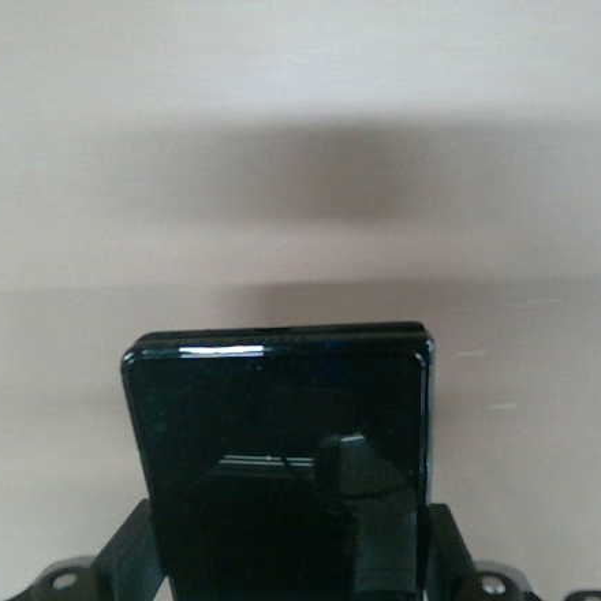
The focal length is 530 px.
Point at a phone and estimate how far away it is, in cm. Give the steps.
Position in the image: (283, 437)
Edge pixels: (149, 488), (428, 488)
Apparent span = 428 - 149 = 279 px
Actual span ≈ 7.0 cm
Distance = focal length × actual span / apparent span = 530 × 7.0 / 279 = 13.3 cm
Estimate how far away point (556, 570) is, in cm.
23.1
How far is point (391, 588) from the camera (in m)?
0.14
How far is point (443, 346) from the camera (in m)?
0.19
